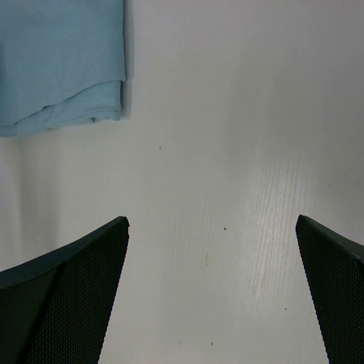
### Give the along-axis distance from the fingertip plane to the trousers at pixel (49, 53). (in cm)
33.3 cm ahead.

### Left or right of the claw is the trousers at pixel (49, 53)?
The trousers at pixel (49, 53)? left.

